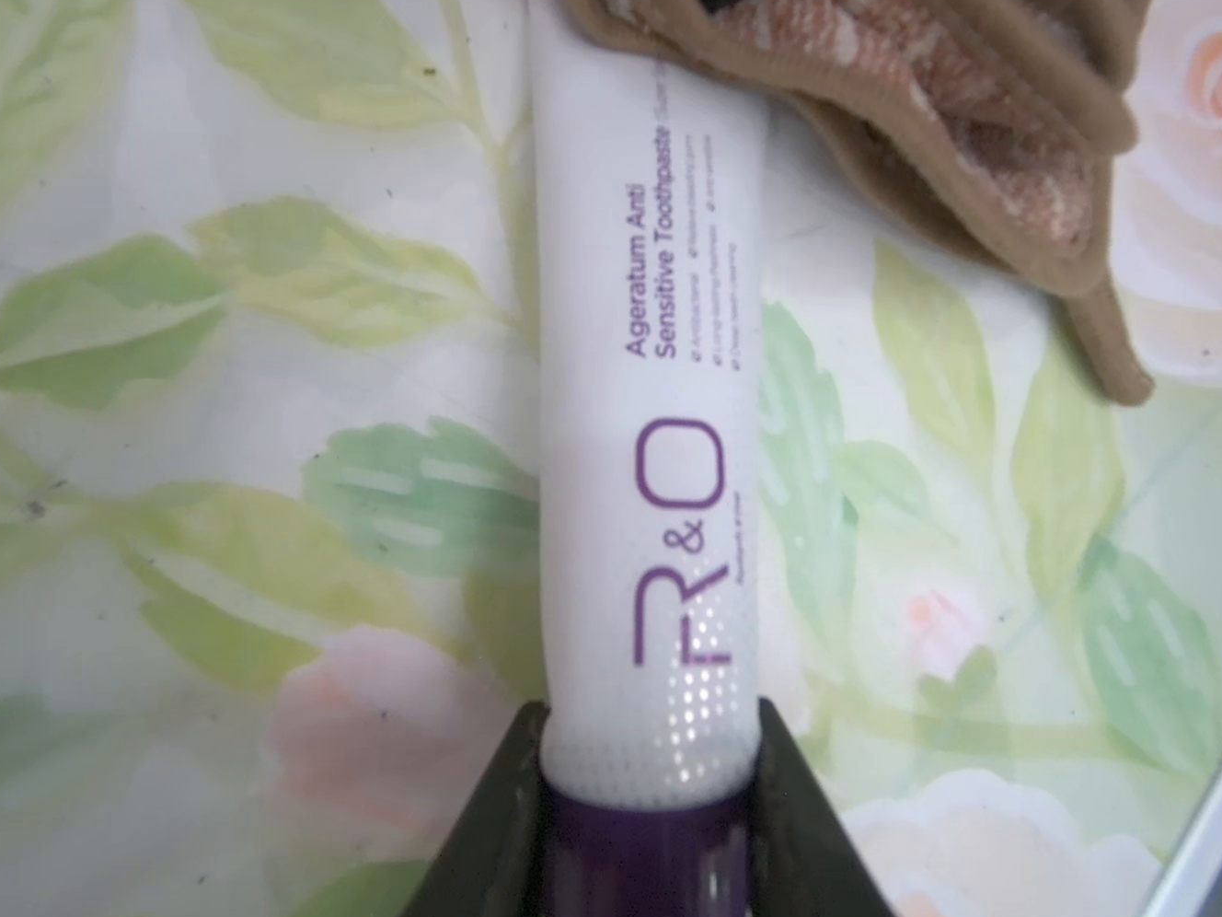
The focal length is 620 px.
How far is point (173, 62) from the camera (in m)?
0.098
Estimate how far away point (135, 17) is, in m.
0.097
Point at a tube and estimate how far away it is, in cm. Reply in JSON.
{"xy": [649, 140], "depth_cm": 9.8}
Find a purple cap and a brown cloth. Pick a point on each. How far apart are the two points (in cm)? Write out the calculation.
Purple cap: at (643, 876), depth ≈ 7.3 cm
Brown cloth: at (943, 29), depth ≈ 10.0 cm
Difference across the image ≈ 11.9 cm
Depth difference = 10.0 - 7.3 = 2.7 cm
Straight-line distance = √(difference across the image² + depth difference²) = √(11.9² + 2.7²) = 12.2 cm
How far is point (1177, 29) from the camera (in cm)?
13.9
